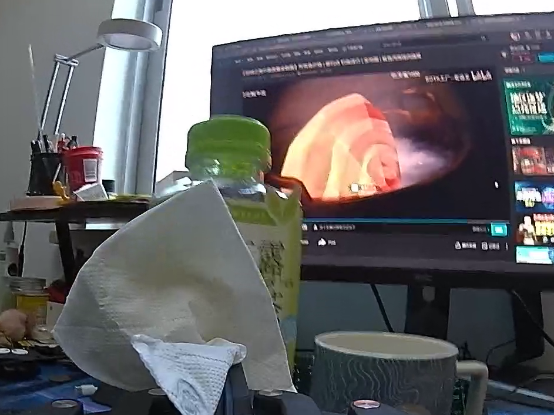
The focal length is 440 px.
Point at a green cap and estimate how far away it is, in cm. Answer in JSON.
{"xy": [234, 137], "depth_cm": 17.7}
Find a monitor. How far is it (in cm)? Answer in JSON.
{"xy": [459, 150], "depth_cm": 43.9}
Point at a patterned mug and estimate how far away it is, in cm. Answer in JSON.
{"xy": [410, 373], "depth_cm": 18.4}
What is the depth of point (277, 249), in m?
0.177
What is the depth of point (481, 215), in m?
0.427
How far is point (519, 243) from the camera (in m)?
0.402
